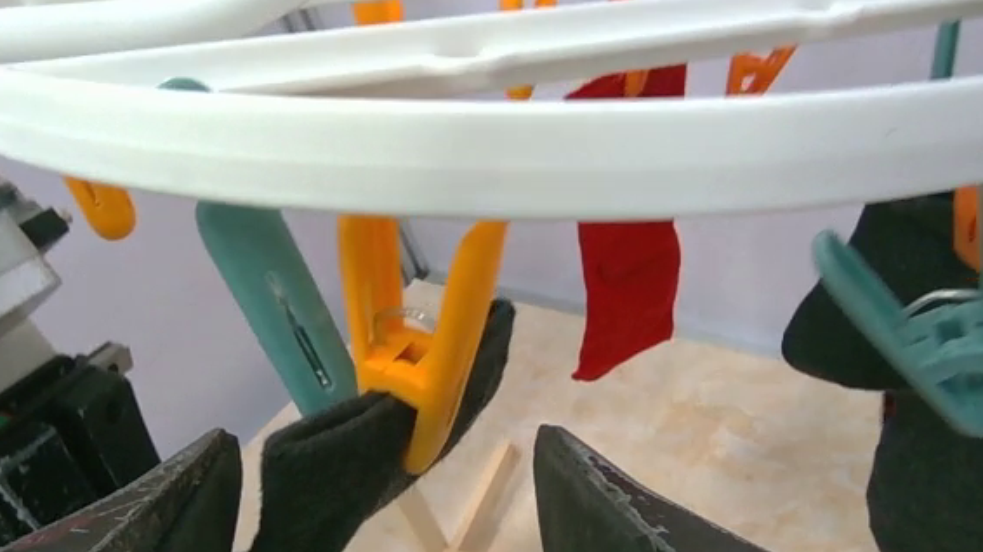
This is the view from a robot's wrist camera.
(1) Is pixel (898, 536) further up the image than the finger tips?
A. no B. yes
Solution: A
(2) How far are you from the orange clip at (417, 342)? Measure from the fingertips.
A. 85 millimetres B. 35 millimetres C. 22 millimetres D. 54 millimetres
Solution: C
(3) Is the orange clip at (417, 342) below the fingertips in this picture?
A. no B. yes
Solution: A
